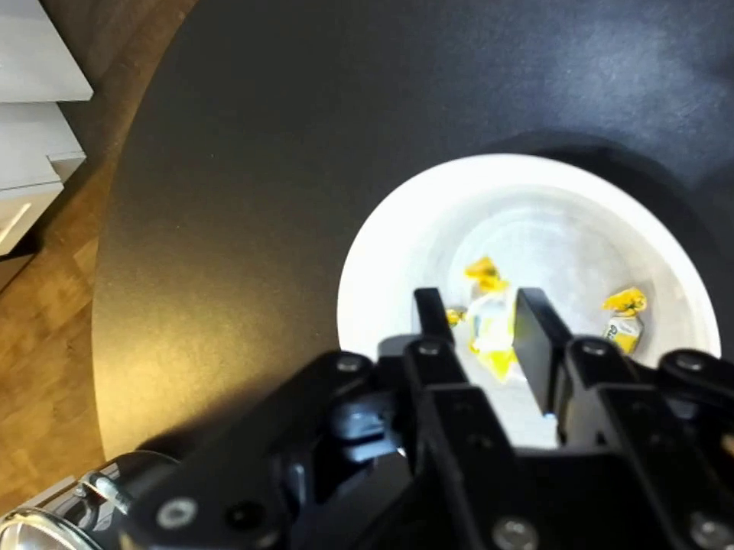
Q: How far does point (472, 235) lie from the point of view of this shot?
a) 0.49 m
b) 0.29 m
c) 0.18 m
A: b
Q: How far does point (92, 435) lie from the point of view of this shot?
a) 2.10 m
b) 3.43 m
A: a
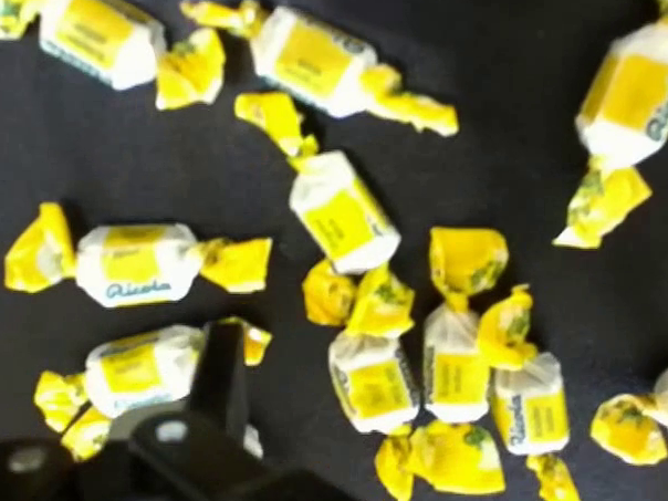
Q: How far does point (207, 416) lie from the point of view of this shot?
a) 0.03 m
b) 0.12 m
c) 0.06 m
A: b
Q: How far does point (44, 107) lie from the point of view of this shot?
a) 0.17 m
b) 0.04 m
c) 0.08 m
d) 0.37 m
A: a
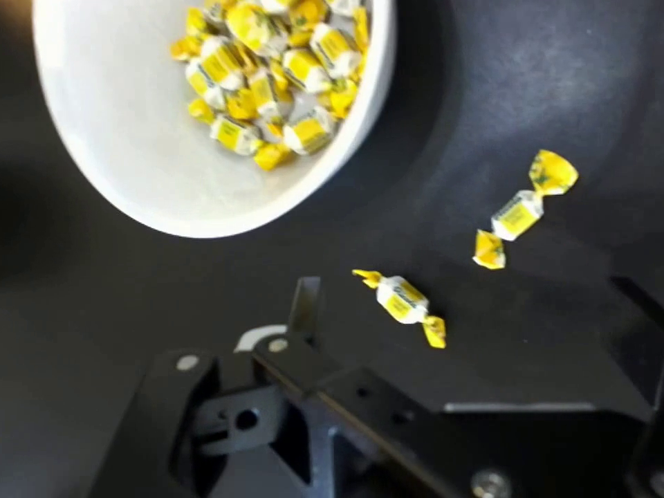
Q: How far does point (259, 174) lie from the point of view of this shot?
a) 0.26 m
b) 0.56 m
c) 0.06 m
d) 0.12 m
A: a
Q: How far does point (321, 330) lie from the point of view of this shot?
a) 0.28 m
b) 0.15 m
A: a
